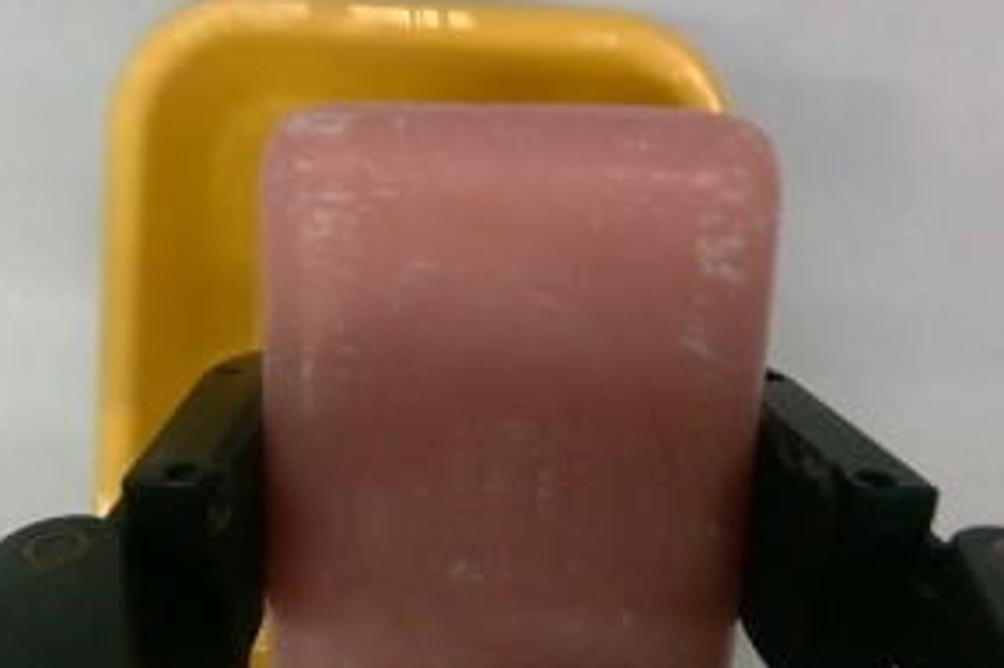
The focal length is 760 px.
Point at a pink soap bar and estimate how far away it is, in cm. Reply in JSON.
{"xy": [519, 250], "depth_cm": 6.4}
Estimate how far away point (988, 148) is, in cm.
14.2
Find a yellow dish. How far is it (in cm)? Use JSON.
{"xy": [250, 57], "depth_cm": 11.4}
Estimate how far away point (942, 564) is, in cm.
6.4
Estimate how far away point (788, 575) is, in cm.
6.9
